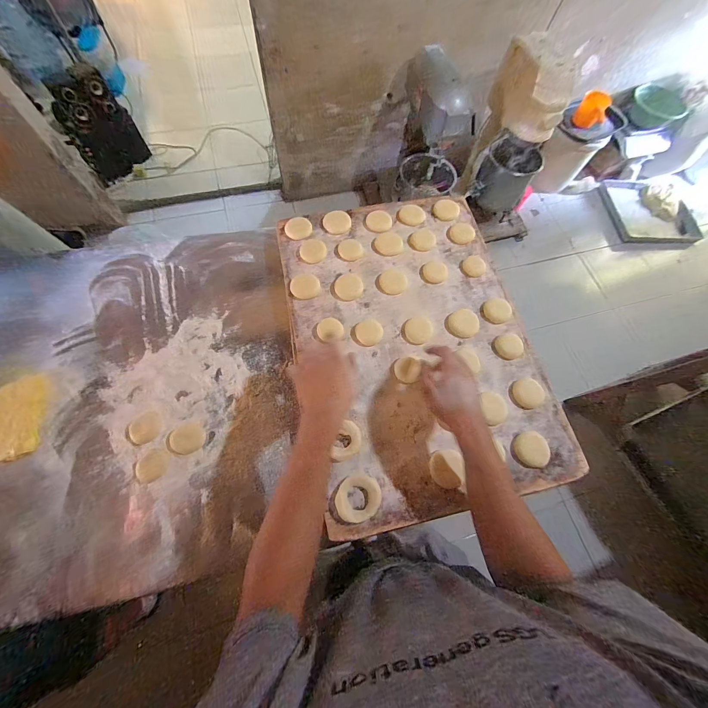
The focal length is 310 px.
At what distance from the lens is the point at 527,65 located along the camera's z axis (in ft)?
3.934

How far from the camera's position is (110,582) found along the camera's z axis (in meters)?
0.445

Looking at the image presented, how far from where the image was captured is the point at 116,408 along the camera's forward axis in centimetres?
53.3

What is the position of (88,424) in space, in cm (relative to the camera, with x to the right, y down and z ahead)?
(-44.6, 11.9, 52.1)

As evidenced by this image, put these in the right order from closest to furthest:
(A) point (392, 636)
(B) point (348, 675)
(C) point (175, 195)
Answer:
(B) point (348, 675), (A) point (392, 636), (C) point (175, 195)

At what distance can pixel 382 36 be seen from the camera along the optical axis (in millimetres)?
1397

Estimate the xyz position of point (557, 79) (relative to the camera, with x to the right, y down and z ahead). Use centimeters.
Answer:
(78.8, -106.0, 119.5)

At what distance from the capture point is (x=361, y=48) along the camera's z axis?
141.7 cm

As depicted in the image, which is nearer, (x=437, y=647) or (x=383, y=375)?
(x=437, y=647)

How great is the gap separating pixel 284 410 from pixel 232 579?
254mm

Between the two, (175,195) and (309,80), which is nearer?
(309,80)

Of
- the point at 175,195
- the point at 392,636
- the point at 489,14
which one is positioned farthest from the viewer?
the point at 175,195

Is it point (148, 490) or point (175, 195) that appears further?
point (175, 195)

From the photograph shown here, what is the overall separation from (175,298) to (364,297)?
15.00 inches

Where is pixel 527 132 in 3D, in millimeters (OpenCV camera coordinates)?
(761, -969, 1355)

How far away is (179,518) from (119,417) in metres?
0.200

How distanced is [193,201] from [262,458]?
203.8 centimetres

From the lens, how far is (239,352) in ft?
1.922

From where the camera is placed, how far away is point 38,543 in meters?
0.469

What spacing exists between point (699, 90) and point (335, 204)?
2.029 metres

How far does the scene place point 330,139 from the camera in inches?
66.11

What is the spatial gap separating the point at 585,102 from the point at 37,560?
2574mm

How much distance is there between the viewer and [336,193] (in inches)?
75.36
